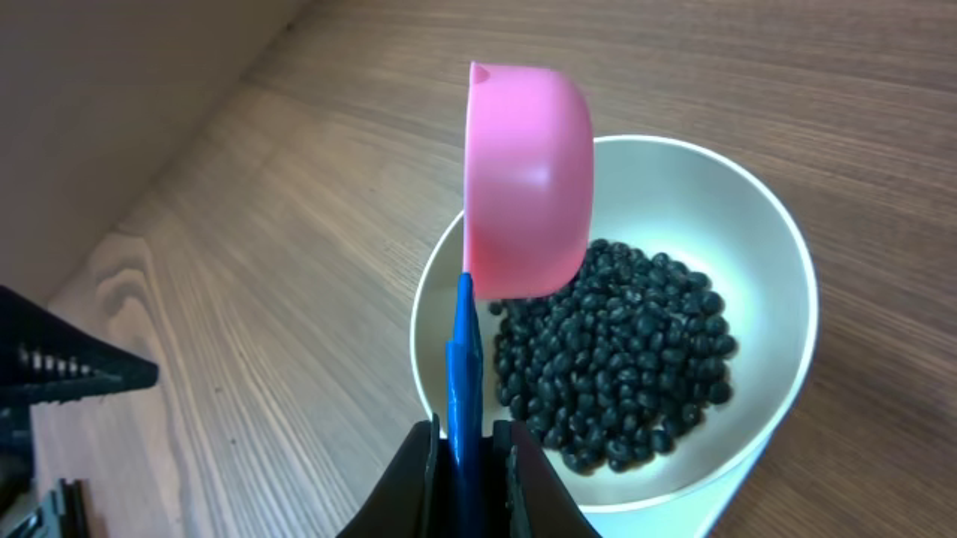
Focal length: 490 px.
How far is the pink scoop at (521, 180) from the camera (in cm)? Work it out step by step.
Real size: about 3.5 cm
Edge pixels: (465, 180), (592, 182)
Size in the image = sqrt((592 - 465)^2 + (182 - 180)^2) = 127 px
Distance from the camera = focal length * real size / size in the image = 490 * 3.5 / 127 = 13.5 cm
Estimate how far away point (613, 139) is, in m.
0.231
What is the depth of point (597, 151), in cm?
23.7
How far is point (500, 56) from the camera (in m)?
0.475
